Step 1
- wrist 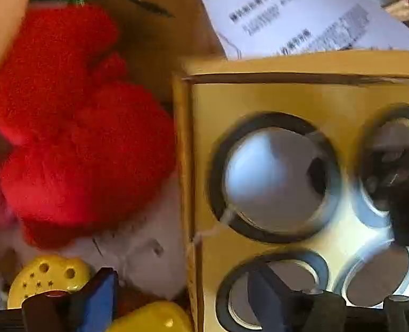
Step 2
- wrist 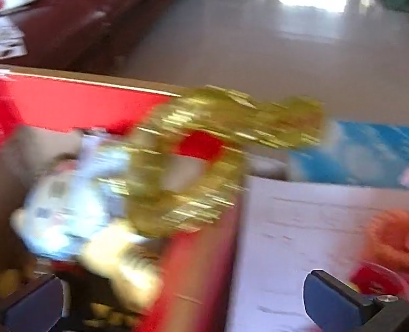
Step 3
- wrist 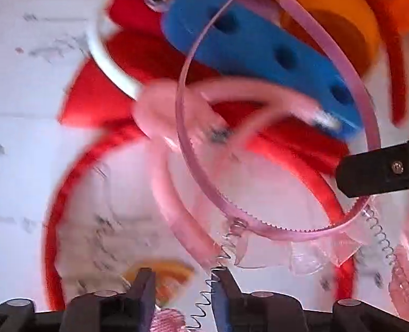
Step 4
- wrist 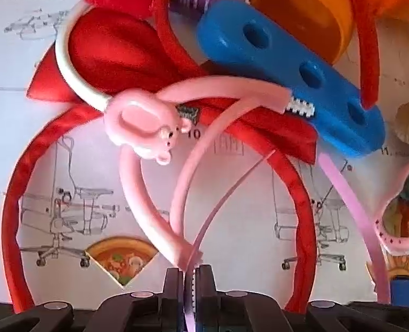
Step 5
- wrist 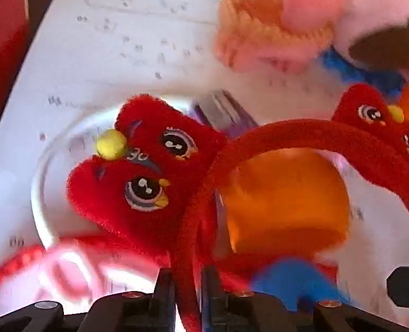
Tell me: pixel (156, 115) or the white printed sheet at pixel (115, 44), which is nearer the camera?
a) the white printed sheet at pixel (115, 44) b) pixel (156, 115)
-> b) pixel (156, 115)
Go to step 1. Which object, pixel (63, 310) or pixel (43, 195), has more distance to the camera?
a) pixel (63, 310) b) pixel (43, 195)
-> b) pixel (43, 195)
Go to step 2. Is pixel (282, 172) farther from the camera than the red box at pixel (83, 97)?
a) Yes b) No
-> a) Yes
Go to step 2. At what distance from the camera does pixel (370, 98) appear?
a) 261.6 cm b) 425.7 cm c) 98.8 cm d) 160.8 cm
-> d) 160.8 cm
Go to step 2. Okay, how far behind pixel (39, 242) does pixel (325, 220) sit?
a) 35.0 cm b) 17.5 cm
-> b) 17.5 cm
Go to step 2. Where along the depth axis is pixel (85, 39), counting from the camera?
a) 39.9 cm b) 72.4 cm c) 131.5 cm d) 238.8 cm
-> c) 131.5 cm
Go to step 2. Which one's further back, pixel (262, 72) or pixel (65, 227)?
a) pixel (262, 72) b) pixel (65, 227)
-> a) pixel (262, 72)
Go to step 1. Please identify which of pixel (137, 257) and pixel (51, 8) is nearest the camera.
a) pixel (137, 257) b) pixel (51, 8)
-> b) pixel (51, 8)
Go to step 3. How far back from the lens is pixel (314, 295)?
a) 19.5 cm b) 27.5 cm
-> a) 19.5 cm
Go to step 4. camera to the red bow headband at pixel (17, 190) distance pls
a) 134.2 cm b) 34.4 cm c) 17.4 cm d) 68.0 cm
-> c) 17.4 cm
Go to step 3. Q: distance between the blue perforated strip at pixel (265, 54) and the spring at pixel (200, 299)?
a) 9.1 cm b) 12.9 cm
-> b) 12.9 cm
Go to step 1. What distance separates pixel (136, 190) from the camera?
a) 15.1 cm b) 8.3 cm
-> a) 15.1 cm
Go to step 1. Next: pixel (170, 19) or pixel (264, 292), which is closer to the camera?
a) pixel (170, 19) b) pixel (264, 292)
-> b) pixel (264, 292)
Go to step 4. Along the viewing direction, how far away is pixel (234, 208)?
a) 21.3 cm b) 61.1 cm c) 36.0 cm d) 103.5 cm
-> a) 21.3 cm
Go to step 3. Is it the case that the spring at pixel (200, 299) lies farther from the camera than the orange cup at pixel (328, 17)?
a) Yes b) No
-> b) No
